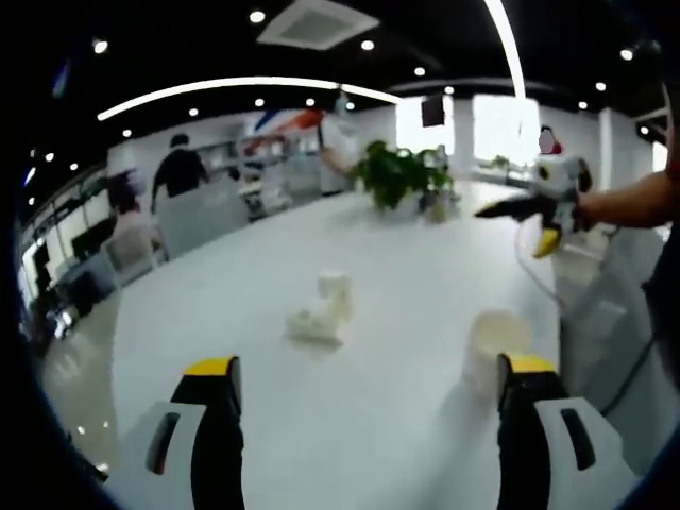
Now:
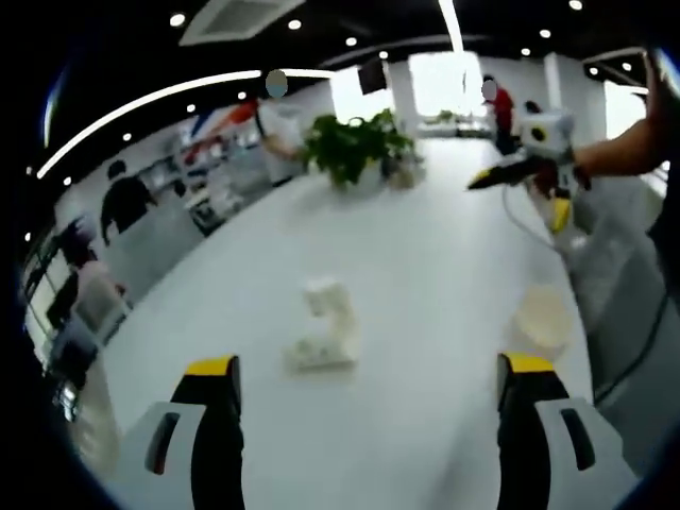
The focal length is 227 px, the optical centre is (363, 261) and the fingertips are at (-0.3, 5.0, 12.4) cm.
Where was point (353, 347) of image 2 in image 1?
[344, 330]
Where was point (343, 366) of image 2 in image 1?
[333, 343]
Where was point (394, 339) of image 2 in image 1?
[381, 334]
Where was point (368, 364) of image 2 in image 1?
[354, 348]
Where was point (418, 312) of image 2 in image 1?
[408, 319]
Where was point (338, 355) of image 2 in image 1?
[330, 331]
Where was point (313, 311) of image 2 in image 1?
[321, 294]
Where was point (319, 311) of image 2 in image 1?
[325, 294]
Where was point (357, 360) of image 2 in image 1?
[345, 342]
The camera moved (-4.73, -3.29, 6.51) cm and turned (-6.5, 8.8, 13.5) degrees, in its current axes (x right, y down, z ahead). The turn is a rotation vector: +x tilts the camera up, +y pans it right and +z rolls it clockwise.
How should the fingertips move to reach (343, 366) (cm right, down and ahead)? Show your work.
Match in image 1: (333, 343)
Lens distortion: too large to triangulate
Depth ~ 28.0 cm
Right of the camera ~ -2.6 cm
Down from the camera ~ 14.0 cm
From the fingertips = (right, down, depth) - fingertips = (-2.6, 14.0, 28.0) - (-0.3, 5.0, 12.4) = (-2.3, 9.0, 15.6) cm
Would the fingertips close on that exact spot? no
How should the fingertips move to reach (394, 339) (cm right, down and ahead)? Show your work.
Match in image 1: (381, 334)
Lens distortion: small
Without the rotation = (381, 334) rotated by (6.5, -8.8, -13.5) degrees = (359, 304)
Parallax in x = 359 - 394 = -35 px
Pixels from centre = 359 - 363 = -4 px
Depth = (focal length * move right - pixels from centre * move ahead) / parallax = (227 * (-4.73) - (-4) * 6.51) / (-35) = (-1073.71 - (-26.04)) / (-35) = -1047.67 / (-35) = 29.9 cm
Right of the camera ~ 4.3 cm
Down from the camera ~ 10.8 cm
From the fingertips = (right, down, depth) - fingertips = (4.3, 10.8, 29.9) - (-0.3, 5.0, 12.4) = (4.6, 5.8, 17.5) cm
Would the fingertips close on that exact spot? no
